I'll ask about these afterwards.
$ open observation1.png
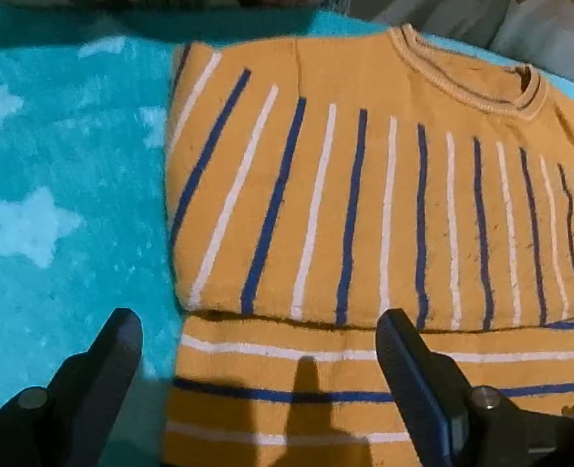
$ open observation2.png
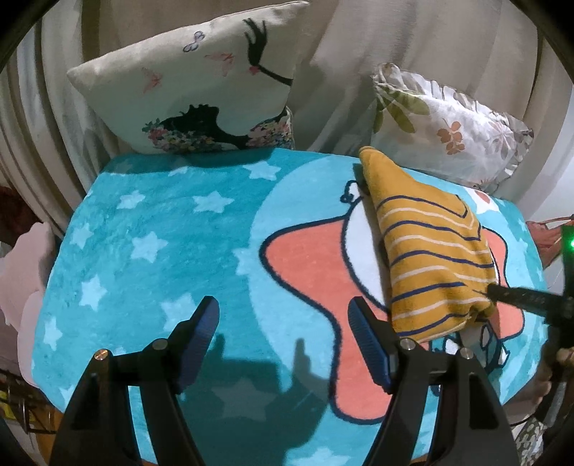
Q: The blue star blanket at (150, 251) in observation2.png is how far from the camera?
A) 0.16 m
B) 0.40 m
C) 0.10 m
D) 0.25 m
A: D)
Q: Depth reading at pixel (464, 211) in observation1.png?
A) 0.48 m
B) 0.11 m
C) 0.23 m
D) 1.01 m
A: C)
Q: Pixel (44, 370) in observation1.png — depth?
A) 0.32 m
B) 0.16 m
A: B)
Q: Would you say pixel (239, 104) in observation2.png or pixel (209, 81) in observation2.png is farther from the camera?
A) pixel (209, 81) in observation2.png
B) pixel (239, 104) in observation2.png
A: B)
